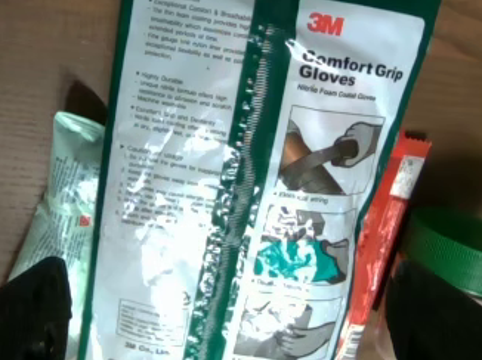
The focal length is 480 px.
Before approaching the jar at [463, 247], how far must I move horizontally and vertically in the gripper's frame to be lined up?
right: 12.0 centimeters, then down: 9.2 centimeters
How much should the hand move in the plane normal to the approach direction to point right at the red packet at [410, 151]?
right: 10.6 centimeters, then down: 6.6 centimeters
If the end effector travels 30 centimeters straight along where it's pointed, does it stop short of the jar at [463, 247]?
no
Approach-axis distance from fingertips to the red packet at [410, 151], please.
16.6 centimeters
